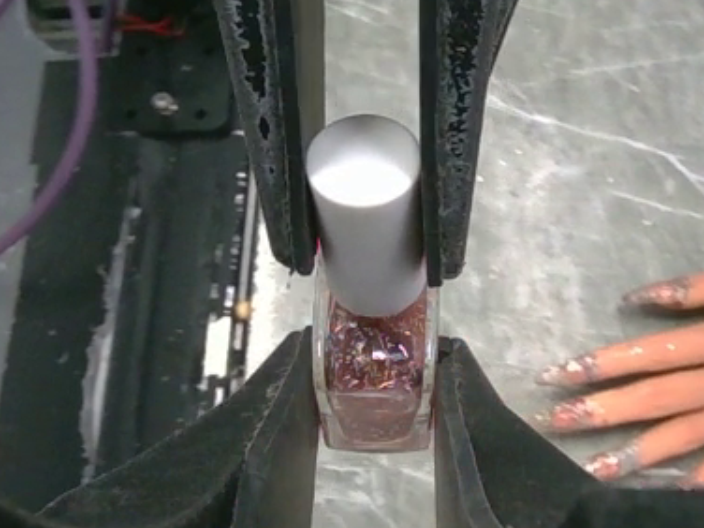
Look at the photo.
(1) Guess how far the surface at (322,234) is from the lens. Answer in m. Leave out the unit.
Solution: 0.116
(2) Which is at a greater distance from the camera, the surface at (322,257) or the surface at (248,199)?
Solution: surface at (248,199)
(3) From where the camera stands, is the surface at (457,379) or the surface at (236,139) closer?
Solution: surface at (457,379)
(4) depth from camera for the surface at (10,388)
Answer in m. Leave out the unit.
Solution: 0.431
